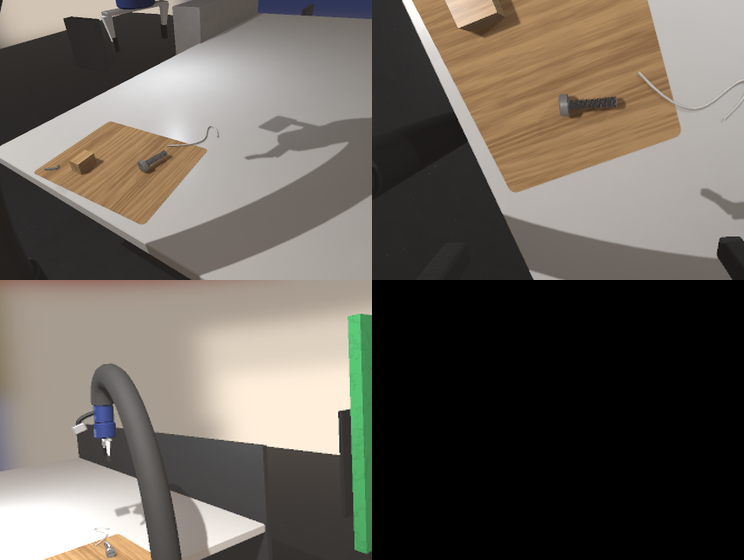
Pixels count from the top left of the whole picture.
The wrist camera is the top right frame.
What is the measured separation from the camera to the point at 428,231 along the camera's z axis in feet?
4.240

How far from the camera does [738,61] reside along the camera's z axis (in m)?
0.350

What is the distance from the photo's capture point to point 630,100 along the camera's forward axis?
38.1 centimetres

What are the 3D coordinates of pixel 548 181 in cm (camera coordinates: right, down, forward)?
(-1.0, 6.9, 42.7)

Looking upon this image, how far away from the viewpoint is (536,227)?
1.480 feet

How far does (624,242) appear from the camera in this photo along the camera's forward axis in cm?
44.0

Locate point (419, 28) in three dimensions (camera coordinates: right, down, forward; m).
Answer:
(-0.174, -0.141, 0.395)

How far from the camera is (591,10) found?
1.182ft

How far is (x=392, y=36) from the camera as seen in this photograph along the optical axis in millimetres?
1092

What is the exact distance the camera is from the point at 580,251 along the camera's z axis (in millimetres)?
454

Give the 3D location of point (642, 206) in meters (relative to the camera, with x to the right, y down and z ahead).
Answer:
(0.142, 0.113, 0.419)

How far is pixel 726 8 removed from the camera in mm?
337
